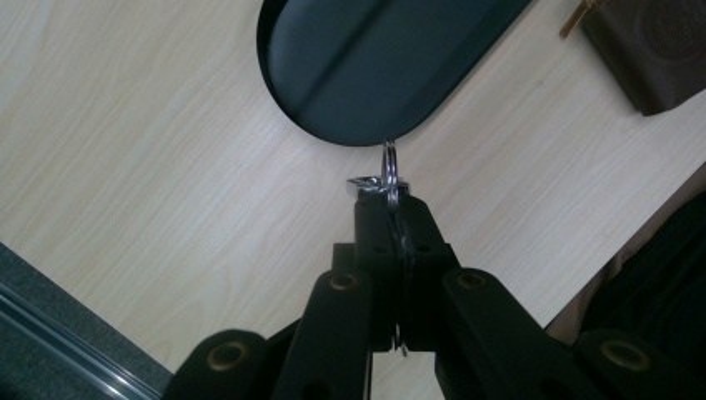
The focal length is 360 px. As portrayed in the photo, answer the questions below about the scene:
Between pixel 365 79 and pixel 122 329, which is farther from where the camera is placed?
pixel 122 329

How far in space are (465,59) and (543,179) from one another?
4.76 inches

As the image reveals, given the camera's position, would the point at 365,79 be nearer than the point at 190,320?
Yes

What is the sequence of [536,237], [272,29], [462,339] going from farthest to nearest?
[536,237]
[272,29]
[462,339]

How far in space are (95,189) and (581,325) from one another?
0.498 metres

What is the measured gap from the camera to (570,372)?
49 mm

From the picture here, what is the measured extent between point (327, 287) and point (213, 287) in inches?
11.15

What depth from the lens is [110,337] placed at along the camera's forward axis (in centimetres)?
104.6

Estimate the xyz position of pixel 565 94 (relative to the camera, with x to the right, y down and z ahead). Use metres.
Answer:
(0.176, -0.088, 0.298)

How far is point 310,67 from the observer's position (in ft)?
0.969

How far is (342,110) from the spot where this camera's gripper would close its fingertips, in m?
0.205

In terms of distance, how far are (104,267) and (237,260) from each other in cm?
12.0

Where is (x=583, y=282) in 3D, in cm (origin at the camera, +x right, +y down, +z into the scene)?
(20.3, 7.2, 31.6)

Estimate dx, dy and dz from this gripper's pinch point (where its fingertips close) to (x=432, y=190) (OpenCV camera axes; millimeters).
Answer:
(58, -16, 195)

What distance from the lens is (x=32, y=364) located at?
41.56 inches

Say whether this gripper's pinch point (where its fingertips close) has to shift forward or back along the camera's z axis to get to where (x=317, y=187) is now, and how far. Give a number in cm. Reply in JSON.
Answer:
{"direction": "forward", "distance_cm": 19.5}

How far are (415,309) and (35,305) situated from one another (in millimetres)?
1331

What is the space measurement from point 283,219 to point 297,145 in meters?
0.064

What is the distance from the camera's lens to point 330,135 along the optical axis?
30.3 centimetres

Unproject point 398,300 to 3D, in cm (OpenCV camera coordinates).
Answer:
(1.0, 2.3, 8.2)

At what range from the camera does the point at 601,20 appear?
0.268m

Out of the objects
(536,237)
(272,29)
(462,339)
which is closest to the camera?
(462,339)

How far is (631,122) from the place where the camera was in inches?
11.82

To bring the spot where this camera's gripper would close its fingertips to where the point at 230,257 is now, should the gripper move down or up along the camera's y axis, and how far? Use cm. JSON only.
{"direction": "down", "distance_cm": 4.3}

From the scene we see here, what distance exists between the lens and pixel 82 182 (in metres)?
0.310

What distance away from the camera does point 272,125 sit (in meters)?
0.303
